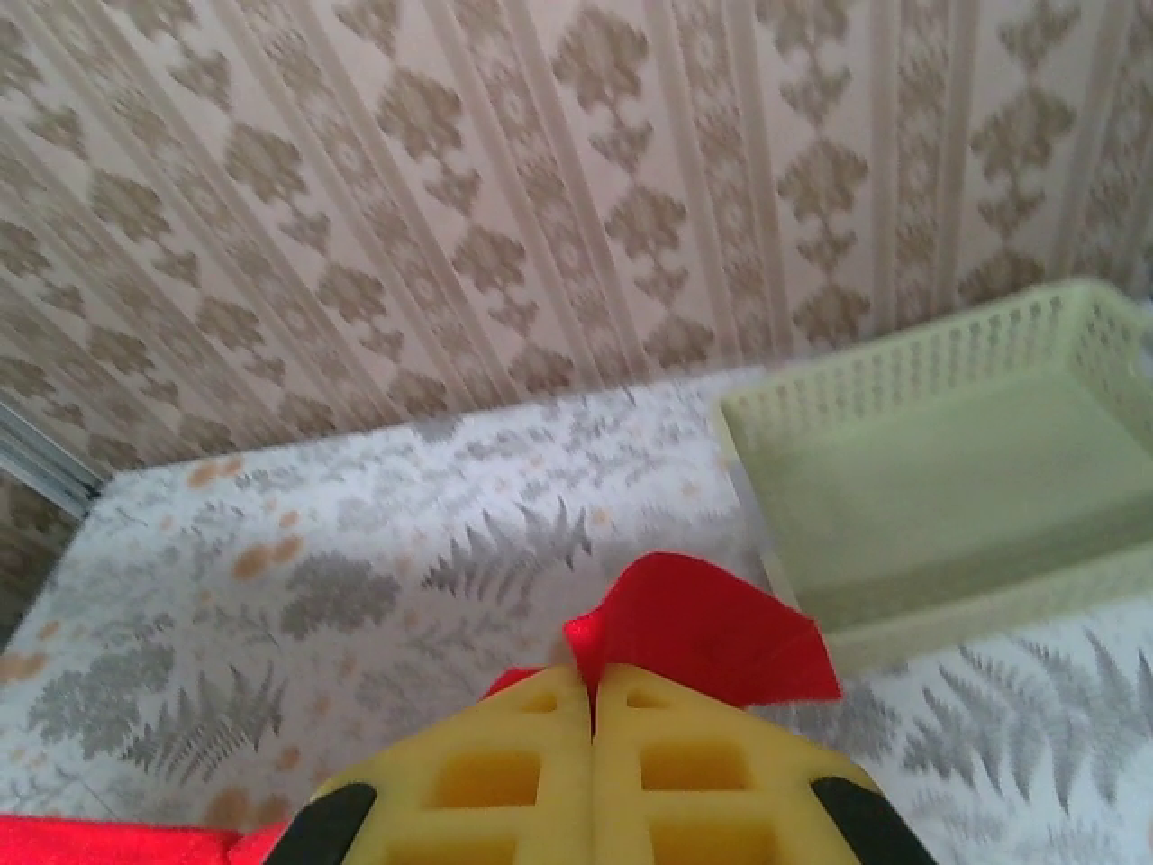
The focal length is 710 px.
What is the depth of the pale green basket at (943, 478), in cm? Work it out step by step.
Real size ≈ 21.7 cm
Edges: (921, 326), (1008, 628)
Size in pixels = sqrt((1008 - 921)^2 + (628 - 326)^2) = 314 px
Depth = focal length * real size / size in pixels = 710 * 21.7 / 314 = 49.1 cm
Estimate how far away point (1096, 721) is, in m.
0.400
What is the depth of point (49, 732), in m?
0.631
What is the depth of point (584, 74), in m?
0.497
